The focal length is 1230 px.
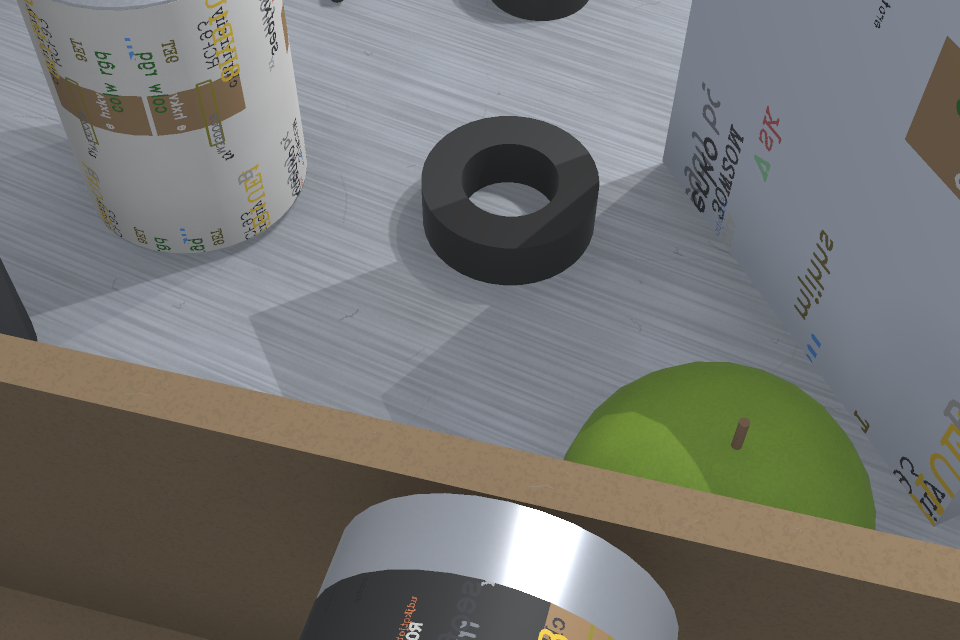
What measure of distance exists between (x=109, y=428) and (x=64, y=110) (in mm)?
159

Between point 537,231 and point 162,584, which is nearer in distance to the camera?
point 162,584

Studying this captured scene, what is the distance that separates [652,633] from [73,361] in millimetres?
121

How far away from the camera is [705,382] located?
0.30m

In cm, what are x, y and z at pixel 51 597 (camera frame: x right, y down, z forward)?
(-11.5, 7.5, 33.2)

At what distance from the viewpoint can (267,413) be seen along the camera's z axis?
23.1 cm

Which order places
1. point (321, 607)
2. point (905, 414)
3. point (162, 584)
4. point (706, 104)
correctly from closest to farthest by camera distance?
point (321, 607)
point (162, 584)
point (905, 414)
point (706, 104)

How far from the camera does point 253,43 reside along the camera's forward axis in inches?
13.83

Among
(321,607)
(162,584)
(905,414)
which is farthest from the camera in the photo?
(905,414)

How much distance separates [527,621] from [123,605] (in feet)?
0.56

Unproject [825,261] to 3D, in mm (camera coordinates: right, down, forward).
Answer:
(100, -17, 355)

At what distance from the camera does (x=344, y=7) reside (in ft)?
1.57

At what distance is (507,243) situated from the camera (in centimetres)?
38.6

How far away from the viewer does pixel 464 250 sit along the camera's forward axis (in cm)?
39.2

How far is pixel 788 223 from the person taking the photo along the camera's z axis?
367 millimetres

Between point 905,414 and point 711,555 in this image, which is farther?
point 905,414

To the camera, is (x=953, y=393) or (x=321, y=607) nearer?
(x=321, y=607)

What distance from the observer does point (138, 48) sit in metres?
0.33

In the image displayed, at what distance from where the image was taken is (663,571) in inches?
8.99

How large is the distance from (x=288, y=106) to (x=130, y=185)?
0.05 metres

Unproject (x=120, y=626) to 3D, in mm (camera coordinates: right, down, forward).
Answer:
(-96, 82, 328)

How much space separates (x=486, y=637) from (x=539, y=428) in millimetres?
186

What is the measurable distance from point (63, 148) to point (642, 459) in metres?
0.26
